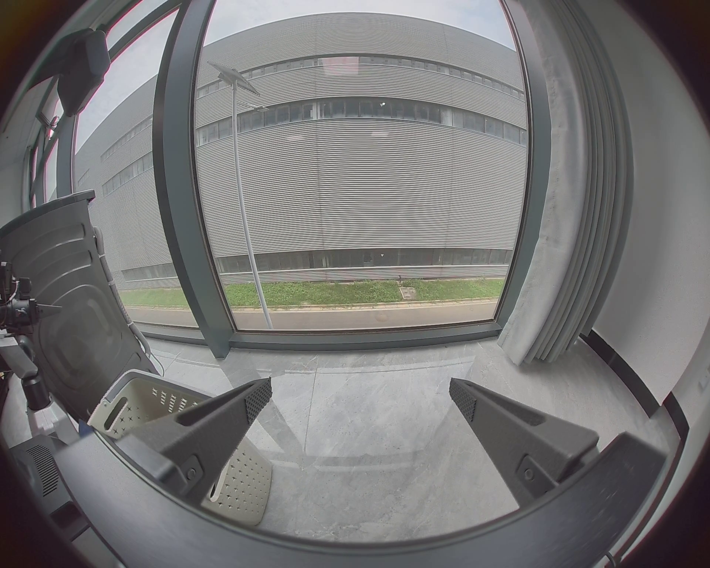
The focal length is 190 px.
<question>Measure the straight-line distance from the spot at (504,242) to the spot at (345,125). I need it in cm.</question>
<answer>83.1 cm</answer>
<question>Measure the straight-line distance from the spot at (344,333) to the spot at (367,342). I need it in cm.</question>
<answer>12.1 cm</answer>
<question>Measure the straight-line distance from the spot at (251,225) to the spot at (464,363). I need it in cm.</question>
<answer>107.1 cm</answer>
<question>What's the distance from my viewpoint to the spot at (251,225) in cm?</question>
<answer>68.7 cm</answer>
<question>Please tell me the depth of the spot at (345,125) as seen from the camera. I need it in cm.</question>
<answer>54.6 cm</answer>
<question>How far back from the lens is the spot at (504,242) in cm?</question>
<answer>74.9 cm</answer>
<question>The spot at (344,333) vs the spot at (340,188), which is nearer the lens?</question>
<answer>The spot at (340,188)</answer>
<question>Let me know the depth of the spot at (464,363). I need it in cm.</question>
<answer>75.4 cm</answer>
